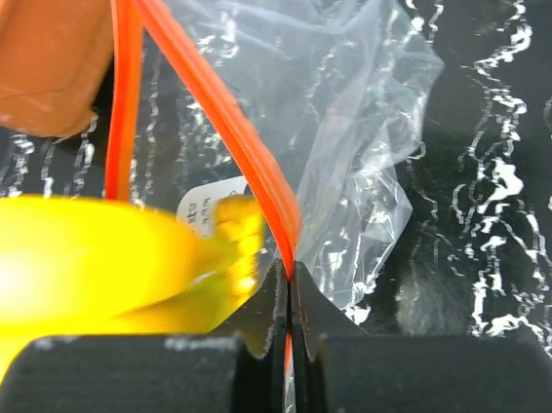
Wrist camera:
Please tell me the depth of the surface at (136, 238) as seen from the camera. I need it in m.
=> Roughly 0.115 meters
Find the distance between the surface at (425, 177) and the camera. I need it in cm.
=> Roughly 39.0 centimeters
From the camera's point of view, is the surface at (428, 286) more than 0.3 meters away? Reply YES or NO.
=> YES
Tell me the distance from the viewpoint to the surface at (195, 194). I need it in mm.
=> Roughly 457 millimeters
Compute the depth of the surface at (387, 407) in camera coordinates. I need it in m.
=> Roughly 0.030 meters
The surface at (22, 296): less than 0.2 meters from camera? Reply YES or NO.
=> YES
